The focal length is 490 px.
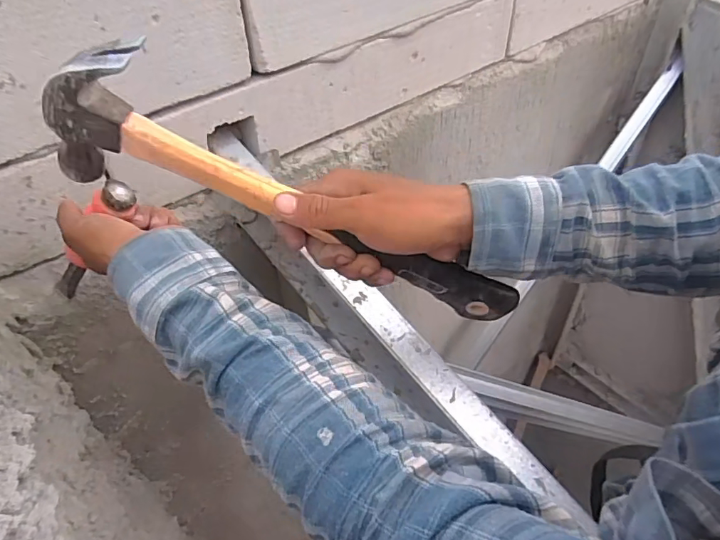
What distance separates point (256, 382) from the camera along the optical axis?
287 mm

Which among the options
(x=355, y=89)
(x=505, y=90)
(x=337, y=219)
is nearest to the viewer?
(x=337, y=219)

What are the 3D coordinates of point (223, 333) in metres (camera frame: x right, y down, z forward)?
(-0.087, 0.040, 0.308)

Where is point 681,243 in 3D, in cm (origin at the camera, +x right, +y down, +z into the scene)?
(20.9, -1.7, 32.2)

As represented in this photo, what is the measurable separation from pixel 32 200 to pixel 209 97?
0.190 metres

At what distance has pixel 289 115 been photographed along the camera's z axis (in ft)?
1.867

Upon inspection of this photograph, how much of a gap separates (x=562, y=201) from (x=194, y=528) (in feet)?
2.878

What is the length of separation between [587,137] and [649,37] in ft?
0.695

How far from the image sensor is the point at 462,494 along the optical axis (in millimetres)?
220

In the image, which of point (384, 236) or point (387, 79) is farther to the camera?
point (387, 79)

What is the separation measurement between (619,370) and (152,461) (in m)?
1.414

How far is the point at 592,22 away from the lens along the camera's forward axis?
878mm

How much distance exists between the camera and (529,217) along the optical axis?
0.317 m

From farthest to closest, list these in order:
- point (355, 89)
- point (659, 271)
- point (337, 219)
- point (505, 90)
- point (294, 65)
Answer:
point (505, 90)
point (355, 89)
point (294, 65)
point (659, 271)
point (337, 219)

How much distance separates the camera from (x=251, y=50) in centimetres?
50.1

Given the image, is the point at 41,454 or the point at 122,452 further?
the point at 122,452

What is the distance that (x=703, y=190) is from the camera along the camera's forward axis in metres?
0.317

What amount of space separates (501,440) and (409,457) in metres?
0.151

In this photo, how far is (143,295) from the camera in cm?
32.3

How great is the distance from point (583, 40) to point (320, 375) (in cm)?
86.6

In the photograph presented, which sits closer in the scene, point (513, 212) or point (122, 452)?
point (513, 212)

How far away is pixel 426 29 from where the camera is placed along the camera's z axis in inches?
25.00

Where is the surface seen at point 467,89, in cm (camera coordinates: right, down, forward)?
(15.9, -26.8, 73.0)
